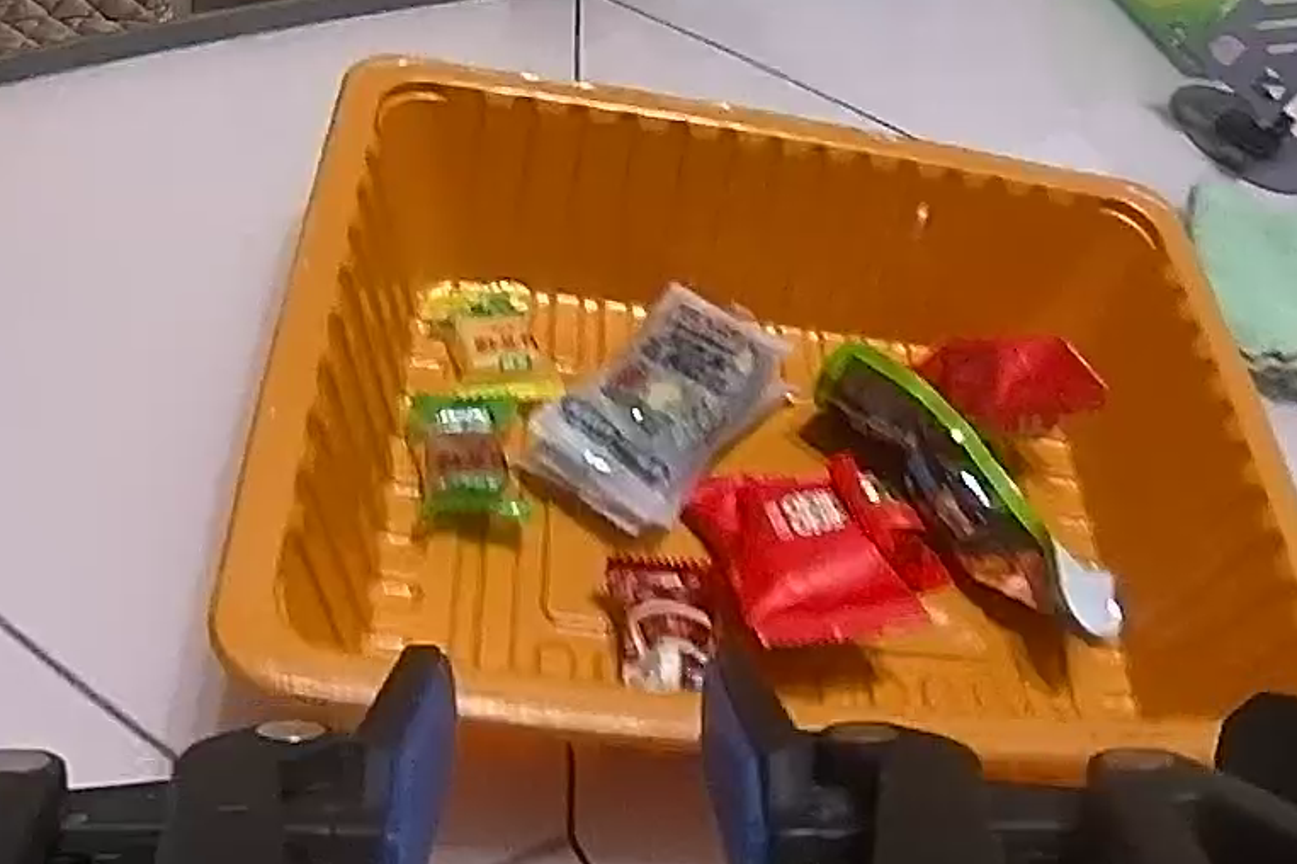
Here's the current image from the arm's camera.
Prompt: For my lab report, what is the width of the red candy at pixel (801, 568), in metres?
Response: 0.038

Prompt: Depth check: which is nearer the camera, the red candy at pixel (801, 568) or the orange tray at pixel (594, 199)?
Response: red candy

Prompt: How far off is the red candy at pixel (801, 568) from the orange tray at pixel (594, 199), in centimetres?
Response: 13.8

